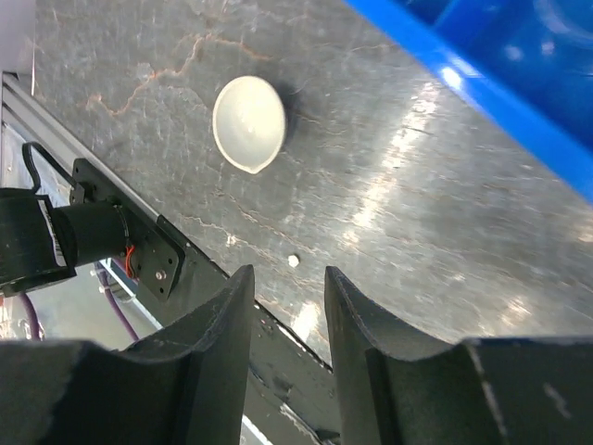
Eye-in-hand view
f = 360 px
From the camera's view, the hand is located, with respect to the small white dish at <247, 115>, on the right.
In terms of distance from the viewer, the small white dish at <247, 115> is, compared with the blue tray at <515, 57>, farther.
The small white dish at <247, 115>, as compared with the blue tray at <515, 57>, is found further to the left in the image.
